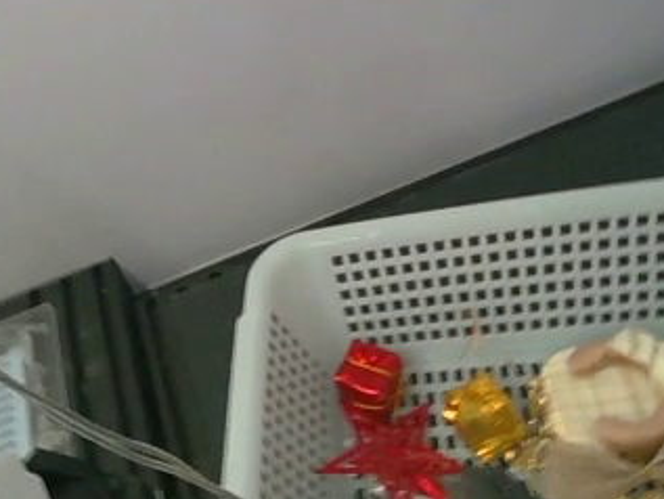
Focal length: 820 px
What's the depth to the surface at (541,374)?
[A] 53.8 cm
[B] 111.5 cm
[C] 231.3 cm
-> A
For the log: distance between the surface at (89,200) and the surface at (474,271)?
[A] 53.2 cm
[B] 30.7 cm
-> B
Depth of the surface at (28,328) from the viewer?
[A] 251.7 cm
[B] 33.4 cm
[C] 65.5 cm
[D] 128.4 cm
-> C
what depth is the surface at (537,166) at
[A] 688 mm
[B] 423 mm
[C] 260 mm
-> A
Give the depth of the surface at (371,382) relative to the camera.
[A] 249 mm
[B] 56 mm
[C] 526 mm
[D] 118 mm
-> C
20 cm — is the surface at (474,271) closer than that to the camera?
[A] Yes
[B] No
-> B
